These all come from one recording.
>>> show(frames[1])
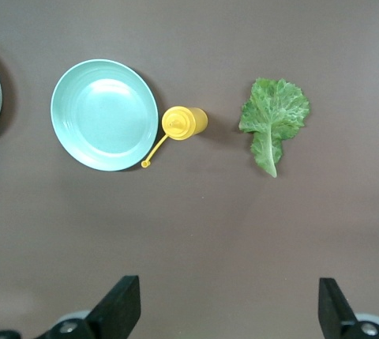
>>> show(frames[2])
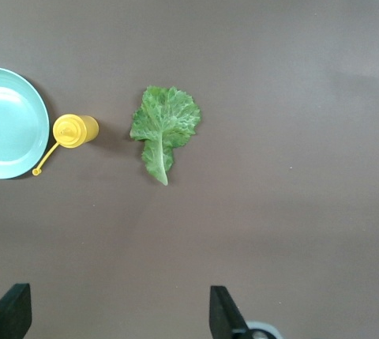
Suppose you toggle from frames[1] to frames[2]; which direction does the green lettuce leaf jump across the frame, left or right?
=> left
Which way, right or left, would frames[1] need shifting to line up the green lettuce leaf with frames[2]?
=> left
